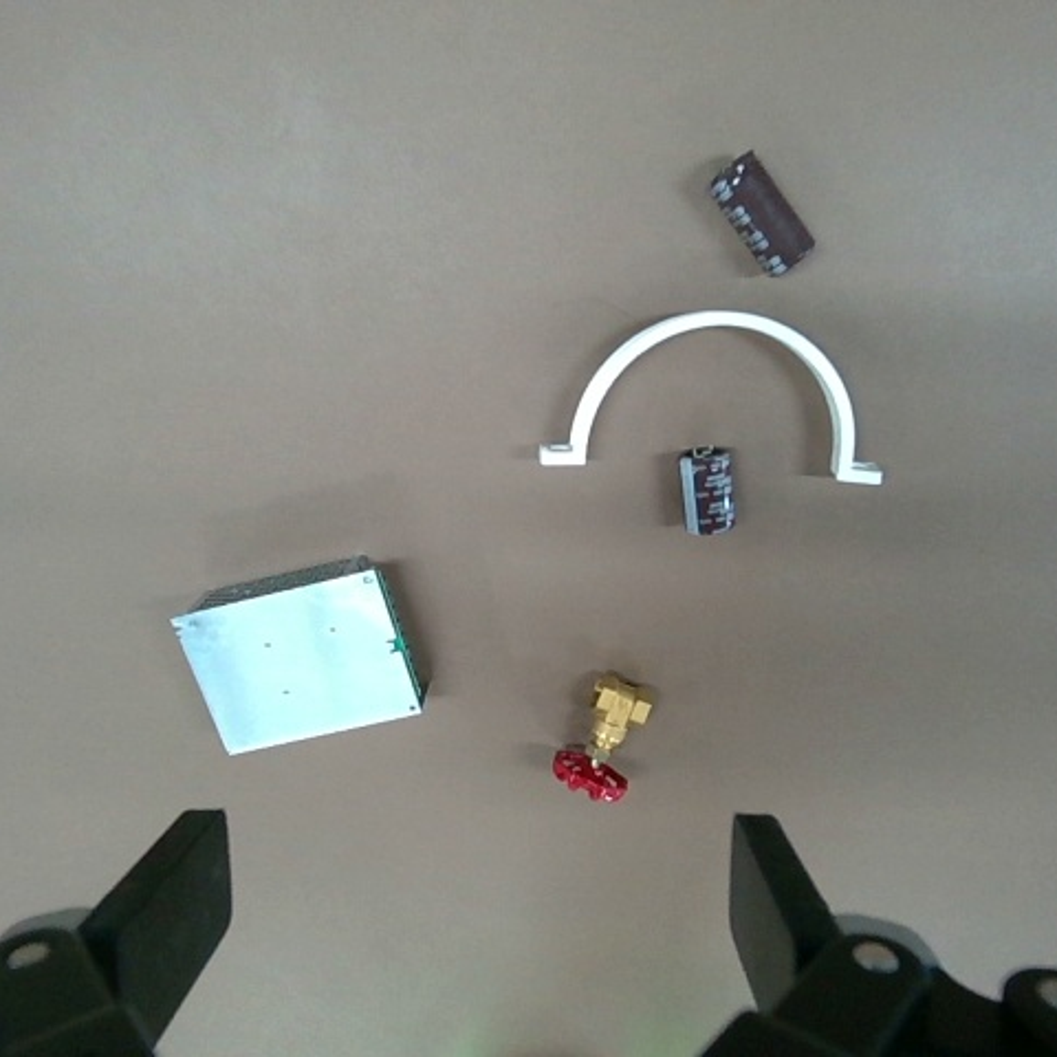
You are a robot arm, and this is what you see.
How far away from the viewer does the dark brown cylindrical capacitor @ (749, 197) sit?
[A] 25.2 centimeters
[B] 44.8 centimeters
B

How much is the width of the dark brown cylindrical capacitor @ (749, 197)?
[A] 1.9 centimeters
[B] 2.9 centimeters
B

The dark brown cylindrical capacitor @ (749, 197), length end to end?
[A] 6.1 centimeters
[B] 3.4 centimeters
A

